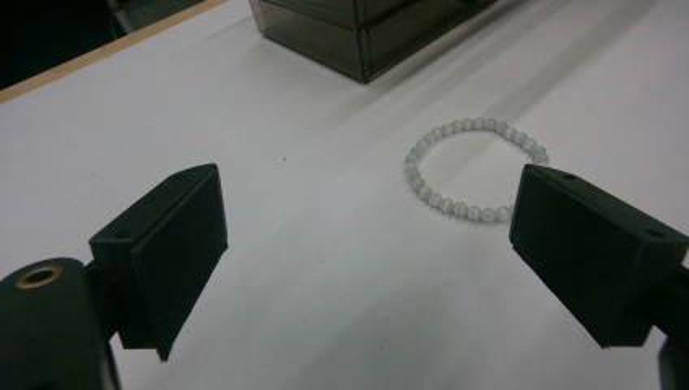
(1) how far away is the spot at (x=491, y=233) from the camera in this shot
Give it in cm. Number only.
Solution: 14.3
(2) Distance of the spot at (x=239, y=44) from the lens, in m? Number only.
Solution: 0.299
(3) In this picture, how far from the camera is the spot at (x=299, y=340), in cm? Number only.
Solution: 12.8
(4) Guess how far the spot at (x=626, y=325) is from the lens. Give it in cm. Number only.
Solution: 6.8
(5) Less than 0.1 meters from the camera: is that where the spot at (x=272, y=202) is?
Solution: No.
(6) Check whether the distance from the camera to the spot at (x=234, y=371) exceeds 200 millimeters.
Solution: No.
